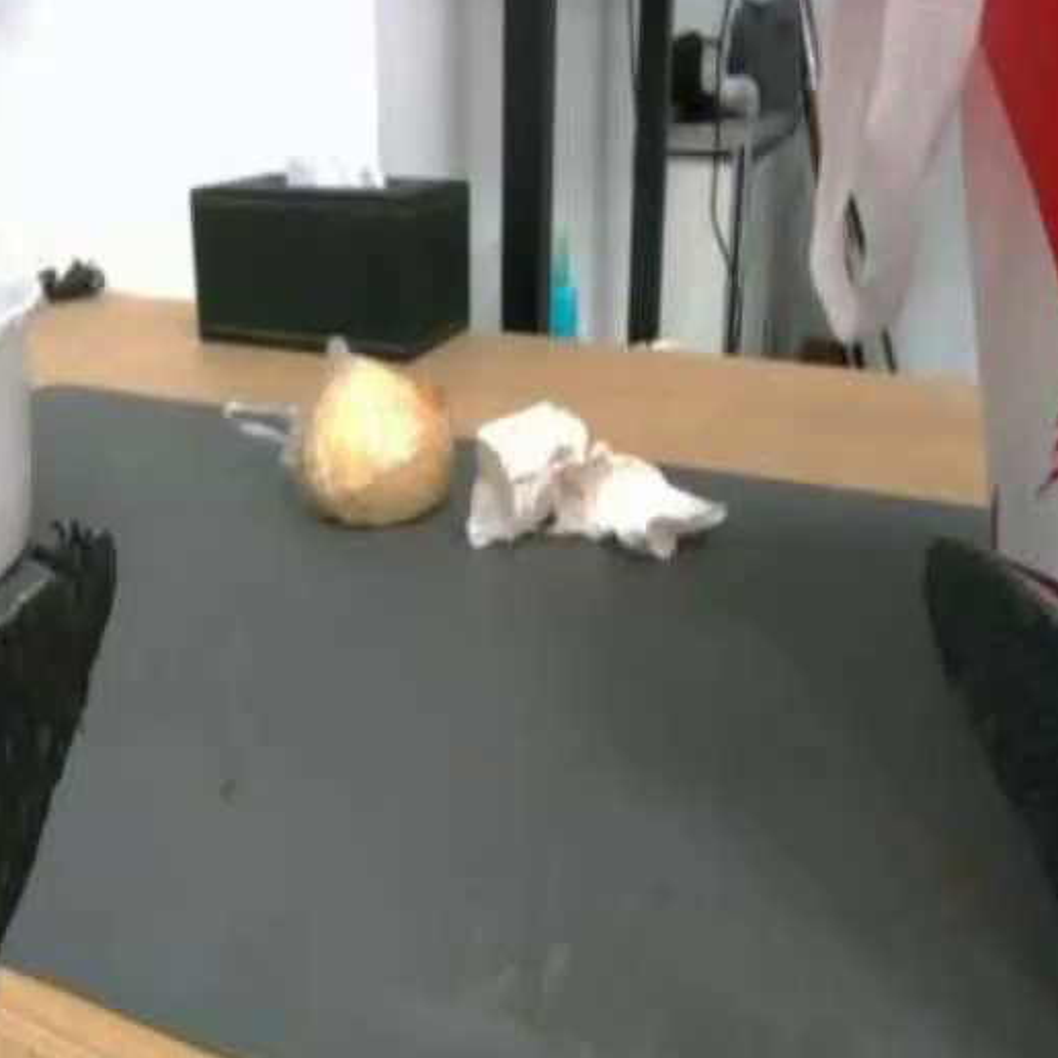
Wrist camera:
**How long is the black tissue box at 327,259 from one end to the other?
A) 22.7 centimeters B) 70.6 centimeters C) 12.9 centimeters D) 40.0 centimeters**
A) 22.7 centimeters

